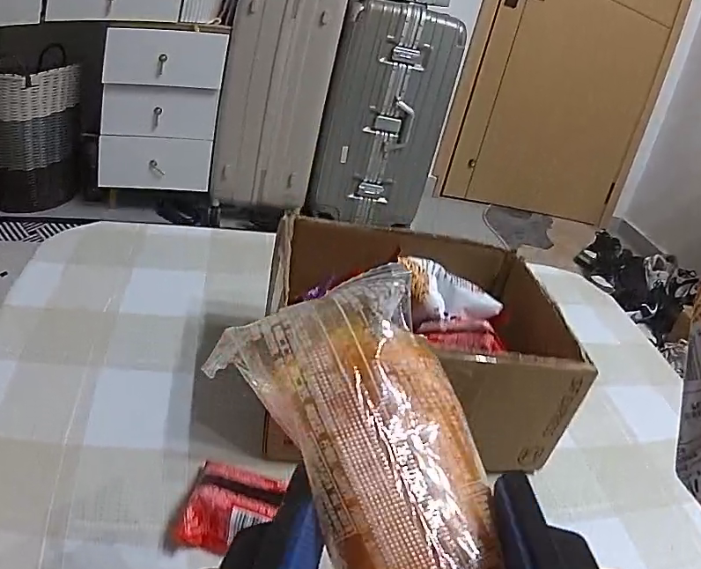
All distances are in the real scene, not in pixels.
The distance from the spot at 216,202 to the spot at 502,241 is 1087 millimeters.
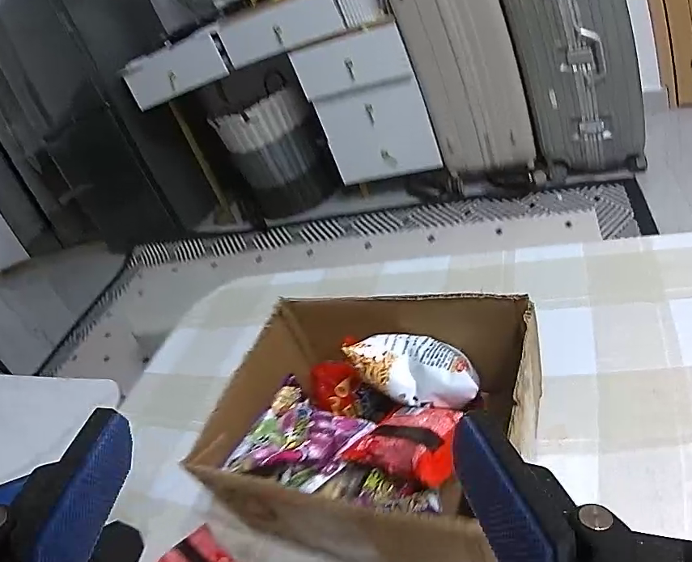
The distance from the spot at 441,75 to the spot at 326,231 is 626 millimeters.
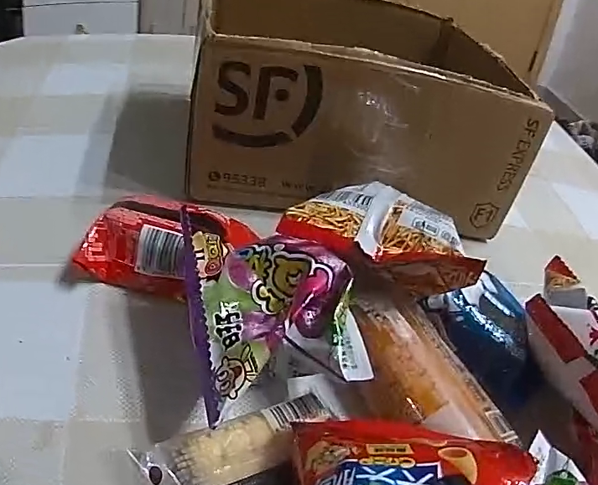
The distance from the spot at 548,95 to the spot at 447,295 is 2636 millimeters.
